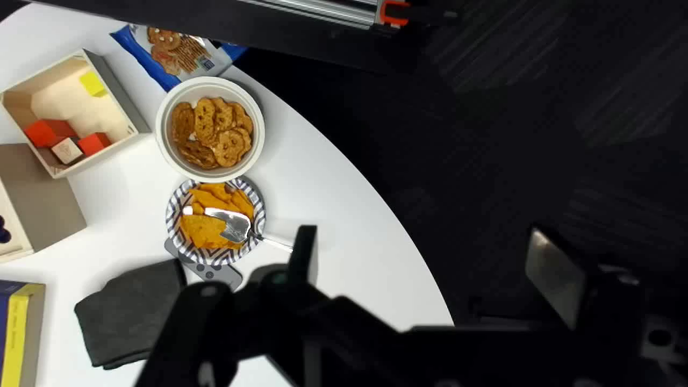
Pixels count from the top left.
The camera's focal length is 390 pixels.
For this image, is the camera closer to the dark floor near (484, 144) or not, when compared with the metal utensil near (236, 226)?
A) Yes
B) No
B) No
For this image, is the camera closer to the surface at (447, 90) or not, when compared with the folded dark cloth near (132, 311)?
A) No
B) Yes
A) No
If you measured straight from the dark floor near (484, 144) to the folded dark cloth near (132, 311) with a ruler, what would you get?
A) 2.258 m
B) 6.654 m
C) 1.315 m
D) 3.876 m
C) 1.315 m
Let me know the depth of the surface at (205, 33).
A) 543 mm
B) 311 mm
A) 543 mm
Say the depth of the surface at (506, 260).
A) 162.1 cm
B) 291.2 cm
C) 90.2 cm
A) 162.1 cm
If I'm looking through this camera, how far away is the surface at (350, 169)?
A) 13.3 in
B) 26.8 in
B) 26.8 in
